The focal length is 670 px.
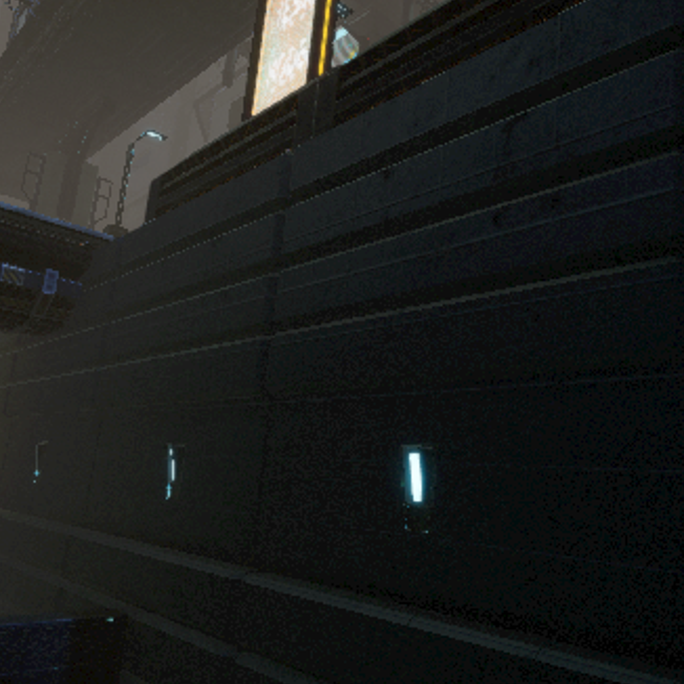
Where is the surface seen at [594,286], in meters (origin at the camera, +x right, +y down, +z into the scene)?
(2.17, -0.48, 5.51)

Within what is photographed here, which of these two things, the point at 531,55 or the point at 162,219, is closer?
the point at 531,55

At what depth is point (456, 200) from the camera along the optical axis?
7.13 meters

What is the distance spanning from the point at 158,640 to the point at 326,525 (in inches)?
152

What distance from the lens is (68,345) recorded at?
1597 centimetres

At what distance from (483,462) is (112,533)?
359 inches

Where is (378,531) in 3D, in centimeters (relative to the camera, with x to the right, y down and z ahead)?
(43, 207, 730)

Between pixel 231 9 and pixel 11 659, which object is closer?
pixel 11 659

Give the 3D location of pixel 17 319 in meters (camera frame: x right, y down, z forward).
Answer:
(-6.88, -0.46, 15.85)

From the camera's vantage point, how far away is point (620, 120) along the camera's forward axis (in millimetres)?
5646

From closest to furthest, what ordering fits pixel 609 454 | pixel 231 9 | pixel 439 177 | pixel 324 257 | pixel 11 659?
pixel 609 454 → pixel 439 177 → pixel 324 257 → pixel 11 659 → pixel 231 9

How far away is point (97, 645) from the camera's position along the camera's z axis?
35.0 feet

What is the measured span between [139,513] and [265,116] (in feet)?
23.2

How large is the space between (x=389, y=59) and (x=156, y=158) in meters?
52.8

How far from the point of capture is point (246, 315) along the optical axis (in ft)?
33.1

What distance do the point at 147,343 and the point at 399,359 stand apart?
6673mm

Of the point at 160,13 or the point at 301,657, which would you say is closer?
the point at 301,657

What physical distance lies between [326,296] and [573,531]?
440cm

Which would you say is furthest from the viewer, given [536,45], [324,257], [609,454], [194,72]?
[194,72]

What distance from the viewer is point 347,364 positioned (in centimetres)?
799

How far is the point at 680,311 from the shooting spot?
4.89 meters

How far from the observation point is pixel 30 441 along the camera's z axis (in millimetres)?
17336

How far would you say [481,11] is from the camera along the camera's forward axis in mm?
8111
